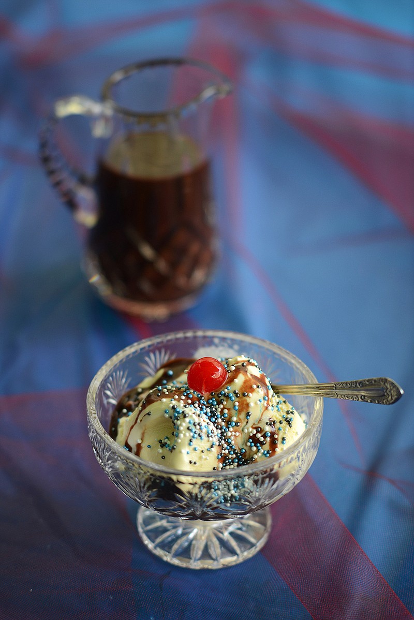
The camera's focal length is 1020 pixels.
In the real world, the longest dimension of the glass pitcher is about 0.147 m.
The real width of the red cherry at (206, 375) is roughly 0.018 m.
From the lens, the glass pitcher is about 0.565 m away.
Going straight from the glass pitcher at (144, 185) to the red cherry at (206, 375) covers 0.157 m.
